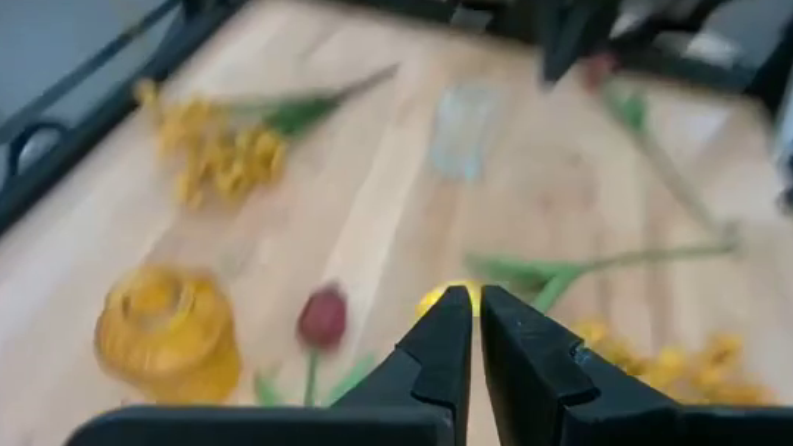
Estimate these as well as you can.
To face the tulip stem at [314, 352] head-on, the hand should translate 3.9 inches left and 5.9 inches down.
